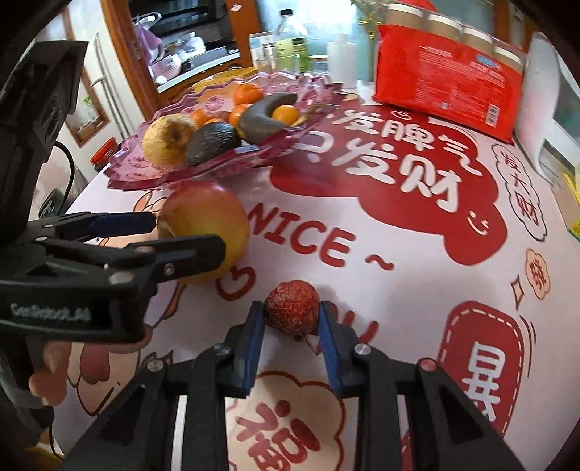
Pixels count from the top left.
spatial distance the lychee located at x=292, y=308 to the spot at x=399, y=149 - 227 millimeters
sensor-to-lychee located at x=292, y=308 distance - 108 millimeters
3D dist the spot at x=326, y=341 to the spot at x=423, y=129 - 321 millimeters
the spot at x=415, y=327 depth from viewpoint - 120 millimeters
